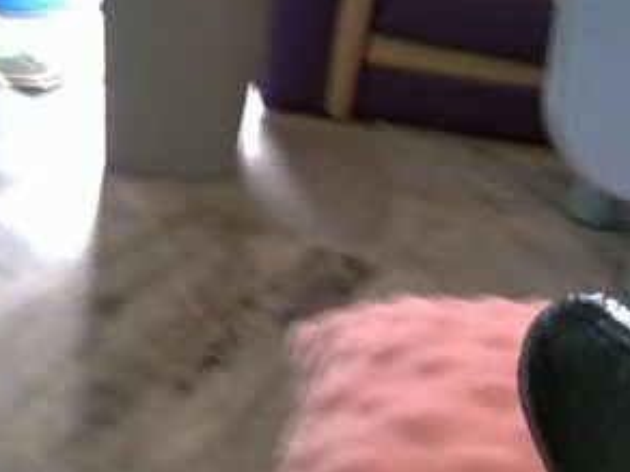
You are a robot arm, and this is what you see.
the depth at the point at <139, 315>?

102.0 cm

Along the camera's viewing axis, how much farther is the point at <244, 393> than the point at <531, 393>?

82.1 cm

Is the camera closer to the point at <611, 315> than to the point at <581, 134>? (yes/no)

Yes

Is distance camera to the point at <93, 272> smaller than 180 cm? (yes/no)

Yes

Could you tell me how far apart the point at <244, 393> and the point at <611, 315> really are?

85.4 cm

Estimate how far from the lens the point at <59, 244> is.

113.5 cm

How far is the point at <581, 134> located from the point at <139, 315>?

77.1 cm

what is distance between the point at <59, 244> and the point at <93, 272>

8.3 cm

